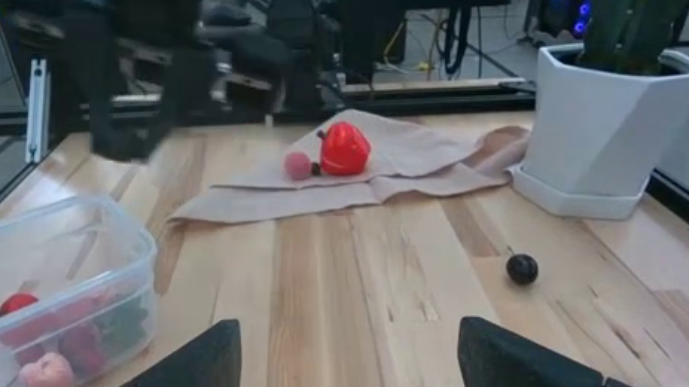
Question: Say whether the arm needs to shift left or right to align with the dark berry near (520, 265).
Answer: right

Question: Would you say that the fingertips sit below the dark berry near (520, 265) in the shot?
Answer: yes

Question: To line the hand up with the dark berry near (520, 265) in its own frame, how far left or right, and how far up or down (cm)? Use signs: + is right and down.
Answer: 16.7, 9.3

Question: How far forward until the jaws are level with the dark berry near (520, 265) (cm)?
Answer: 27.3

